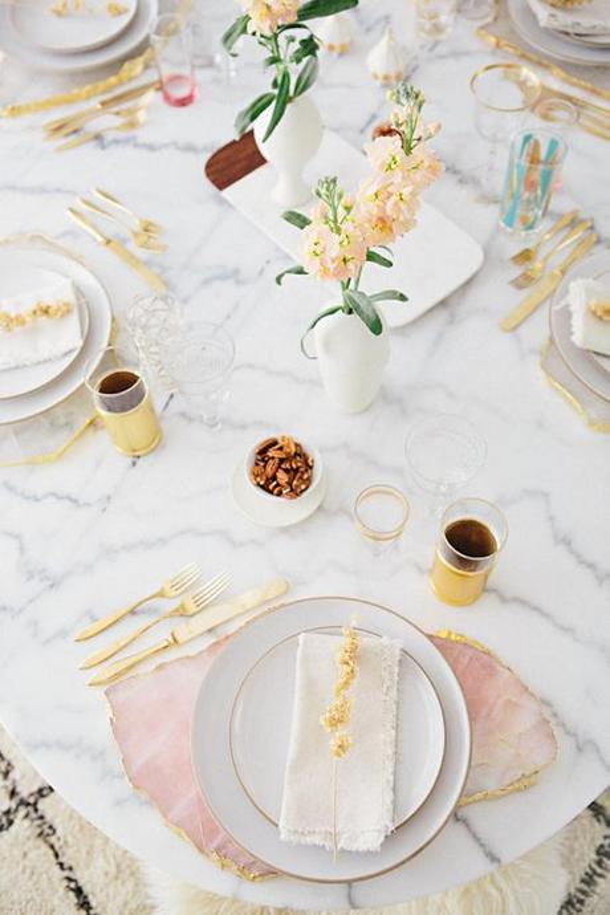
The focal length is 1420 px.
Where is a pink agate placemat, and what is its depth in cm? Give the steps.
Pixel: (170, 739)
Opposite edges: (122, 755), (548, 723)
Size in the image = sqrt((548 - 122)**2 + (755 - 723)**2) = 427 px
Actual size ~ 40.6 cm
Depth = focal length * actual size / size in the image = 1420 * 40.6 / 427 = 135.0 cm
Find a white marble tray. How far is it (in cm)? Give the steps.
Pixel: (413, 252)
Opposite edges: (245, 175), (466, 281)
Size in the image = sqrt((466 - 245)**2 + (281 - 175)**2) = 245 px
Actual size ~ 29.1 cm
Depth = focal length * actual size / size in the image = 1420 * 29.1 / 245 = 168.7 cm
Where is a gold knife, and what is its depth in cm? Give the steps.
Pixel: (195, 629)
Opposite edges: (89, 684), (285, 581)
Size in the image = sqrt((285 - 89)**2 + (684 - 581)**2) = 221 px
Actual size ~ 22.2 cm
Depth = focal length * actual size / size in the image = 1420 * 22.2 / 221 = 142.6 cm
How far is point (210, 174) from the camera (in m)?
1.795
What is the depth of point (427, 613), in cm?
142.6
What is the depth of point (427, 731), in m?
1.323
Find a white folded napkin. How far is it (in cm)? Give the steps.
Pixel: (360, 757)
Opposite edges: (330, 848), (362, 638)
Size in the image = sqrt((362 - 330)**2 + (848 - 638)**2) = 212 px
Actual size ~ 19.4 cm
Depth = focal length * actual size / size in the image = 1420 * 19.4 / 212 = 129.9 cm
